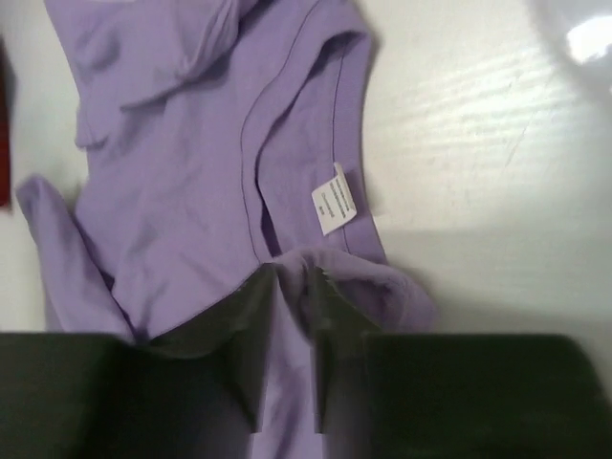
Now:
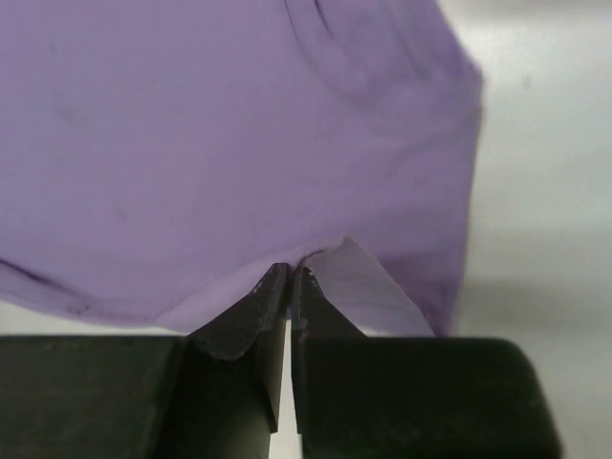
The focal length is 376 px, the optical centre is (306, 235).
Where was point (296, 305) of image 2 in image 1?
on the gripper
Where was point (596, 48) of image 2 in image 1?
out of view
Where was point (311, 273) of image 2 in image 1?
on the gripper
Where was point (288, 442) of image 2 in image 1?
out of view
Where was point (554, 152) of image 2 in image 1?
out of view
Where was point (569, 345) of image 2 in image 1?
out of view
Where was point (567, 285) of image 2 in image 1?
out of view
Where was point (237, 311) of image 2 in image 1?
on the gripper
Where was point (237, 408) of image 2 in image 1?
on the gripper
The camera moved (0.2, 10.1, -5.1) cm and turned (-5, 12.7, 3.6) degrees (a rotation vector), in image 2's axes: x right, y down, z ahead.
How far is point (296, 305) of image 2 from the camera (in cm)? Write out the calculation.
In image 1: it moves with the camera, so can't triangulate
Depth by eye ≈ 10.2 cm
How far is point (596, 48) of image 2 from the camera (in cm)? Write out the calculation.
In image 1: out of view, so can't triangulate
Depth by eye ≈ 18.1 cm
